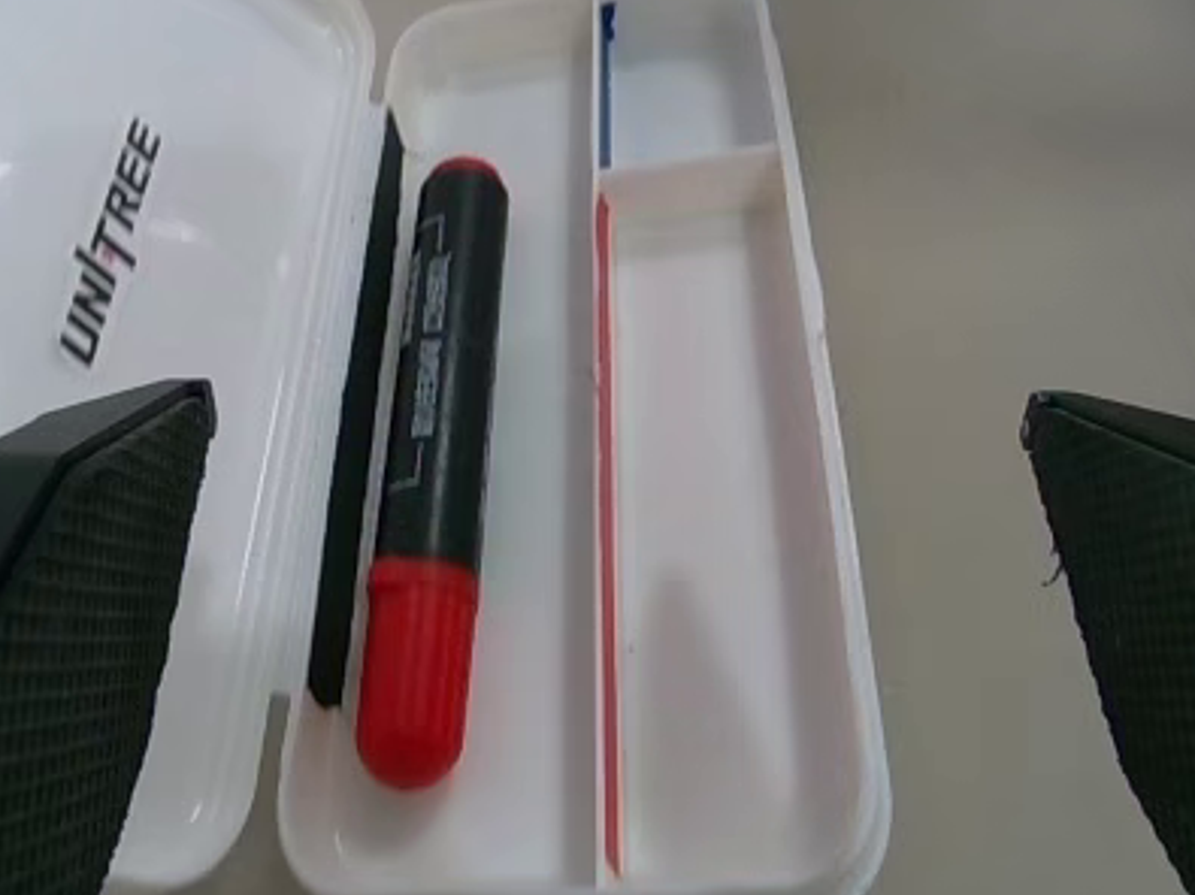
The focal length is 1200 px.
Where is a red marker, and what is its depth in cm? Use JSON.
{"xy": [412, 699], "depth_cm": 18.4}
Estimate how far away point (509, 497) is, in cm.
21.3
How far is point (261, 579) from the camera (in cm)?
18.3
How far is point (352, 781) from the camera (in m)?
0.185
